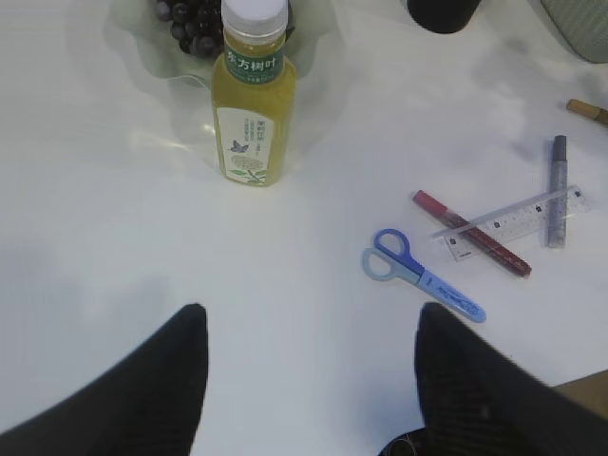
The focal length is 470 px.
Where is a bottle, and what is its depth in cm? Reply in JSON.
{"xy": [254, 75], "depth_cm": 31.5}
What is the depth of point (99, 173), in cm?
44.5
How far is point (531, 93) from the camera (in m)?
0.540
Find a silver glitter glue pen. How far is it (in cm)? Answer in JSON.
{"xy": [558, 180], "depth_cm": 48.7}
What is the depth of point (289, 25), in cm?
48.9
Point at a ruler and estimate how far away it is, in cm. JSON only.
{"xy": [522, 218], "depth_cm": 46.6}
